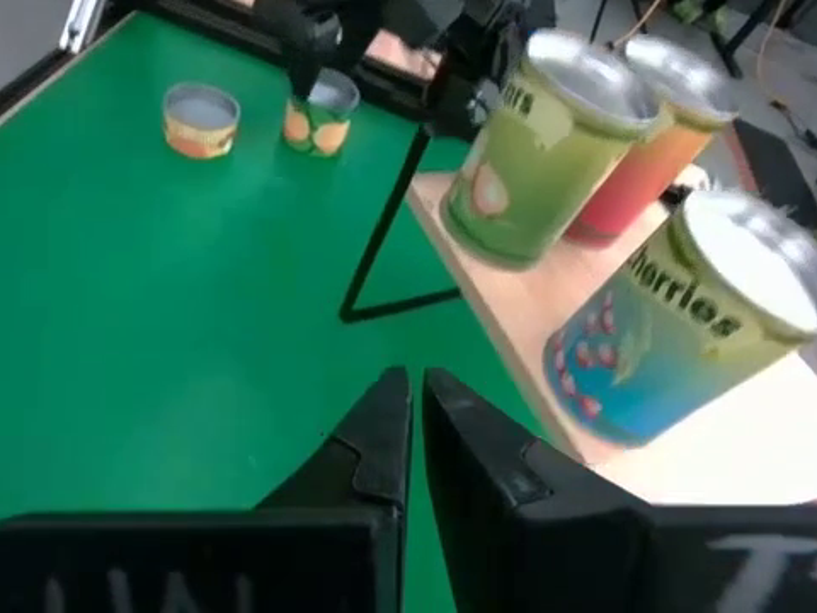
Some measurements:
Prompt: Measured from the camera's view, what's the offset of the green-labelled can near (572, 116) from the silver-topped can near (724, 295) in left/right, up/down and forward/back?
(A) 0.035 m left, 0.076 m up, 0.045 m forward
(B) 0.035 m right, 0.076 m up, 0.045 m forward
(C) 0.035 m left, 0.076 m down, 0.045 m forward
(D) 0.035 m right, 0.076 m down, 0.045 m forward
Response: (A)

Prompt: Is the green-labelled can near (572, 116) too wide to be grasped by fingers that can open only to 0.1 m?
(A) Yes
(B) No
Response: (B)

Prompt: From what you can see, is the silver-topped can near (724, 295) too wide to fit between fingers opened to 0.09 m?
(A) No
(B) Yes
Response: (A)

